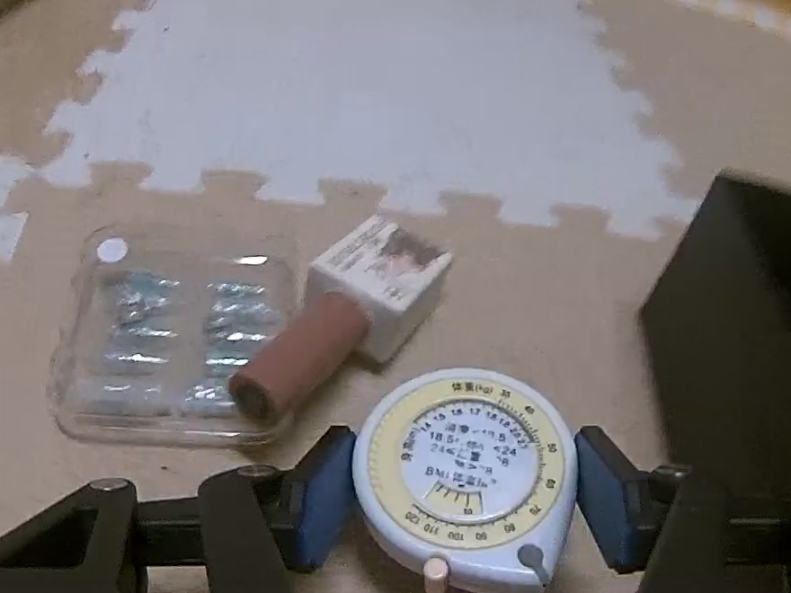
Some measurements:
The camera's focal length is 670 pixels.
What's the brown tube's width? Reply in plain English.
17 millimetres or so.
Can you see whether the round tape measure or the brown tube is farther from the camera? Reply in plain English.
The brown tube lies farther out.
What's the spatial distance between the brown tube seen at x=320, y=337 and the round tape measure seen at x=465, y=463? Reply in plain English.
I'd say 55 millimetres.
